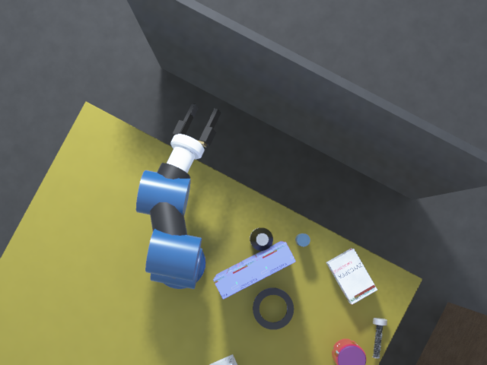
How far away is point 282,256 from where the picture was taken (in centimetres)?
208.3

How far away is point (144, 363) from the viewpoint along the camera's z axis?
7.694 ft

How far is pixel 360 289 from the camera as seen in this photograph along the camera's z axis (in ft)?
7.525

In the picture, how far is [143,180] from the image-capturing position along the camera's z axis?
208.7 centimetres

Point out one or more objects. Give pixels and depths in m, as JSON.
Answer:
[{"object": "box", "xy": [253, 269], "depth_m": 2.081}]

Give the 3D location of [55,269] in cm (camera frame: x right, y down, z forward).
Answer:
(-51.1, 23.8, 236.0)

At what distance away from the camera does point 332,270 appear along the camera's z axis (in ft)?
7.534

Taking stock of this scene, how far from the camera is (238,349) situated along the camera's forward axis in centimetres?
234.7

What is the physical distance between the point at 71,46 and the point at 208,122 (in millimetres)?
1282

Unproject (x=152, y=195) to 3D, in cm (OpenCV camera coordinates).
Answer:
(-21.8, 3.2, 207.8)

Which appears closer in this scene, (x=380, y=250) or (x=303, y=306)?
(x=303, y=306)

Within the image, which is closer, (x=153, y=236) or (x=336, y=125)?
(x=153, y=236)

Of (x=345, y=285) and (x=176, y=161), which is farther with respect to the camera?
(x=345, y=285)

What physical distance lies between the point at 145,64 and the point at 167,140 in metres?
0.299

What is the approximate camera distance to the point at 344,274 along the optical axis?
2296 millimetres

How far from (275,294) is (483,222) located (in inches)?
47.68

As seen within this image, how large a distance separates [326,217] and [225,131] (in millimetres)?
494

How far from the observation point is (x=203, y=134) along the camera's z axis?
2.153 meters
